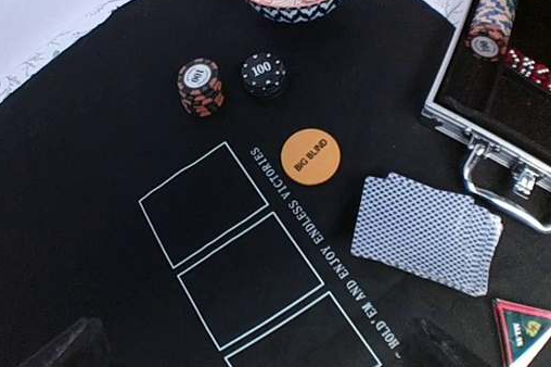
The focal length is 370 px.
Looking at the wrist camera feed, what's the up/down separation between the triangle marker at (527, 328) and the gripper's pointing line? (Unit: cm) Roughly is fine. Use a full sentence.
The up/down move of the end effector in its own frame that lines it up with the triangle marker at (527, 328) is 12 cm down.
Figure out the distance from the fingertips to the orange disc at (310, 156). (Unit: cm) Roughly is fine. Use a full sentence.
The distance separating the orange disc at (310, 156) from the fingertips is 22 cm.
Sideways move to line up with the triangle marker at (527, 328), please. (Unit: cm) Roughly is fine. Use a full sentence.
The left/right gap between the gripper fingers and the triangle marker at (527, 328) measures 21 cm right.
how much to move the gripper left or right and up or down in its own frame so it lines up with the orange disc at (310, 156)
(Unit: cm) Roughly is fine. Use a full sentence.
To center the orange disc at (310, 156) on the tool axis, the gripper moves 5 cm right and 4 cm down.
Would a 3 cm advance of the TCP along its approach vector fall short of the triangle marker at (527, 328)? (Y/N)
Y.
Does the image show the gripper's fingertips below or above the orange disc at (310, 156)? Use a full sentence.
The gripper's fingertips appear below the orange disc at (310, 156) in the image.
